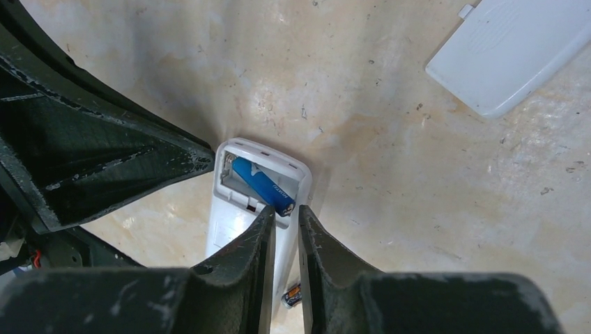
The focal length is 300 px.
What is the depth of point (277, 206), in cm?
15.4
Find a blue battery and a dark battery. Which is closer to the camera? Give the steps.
Blue battery: at (255, 177), depth ≈ 15.7 cm
Dark battery: at (292, 296), depth ≈ 18.7 cm
Depths: 15.7 < 18.7
Answer: blue battery
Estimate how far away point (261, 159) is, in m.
0.15
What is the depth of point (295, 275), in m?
0.19
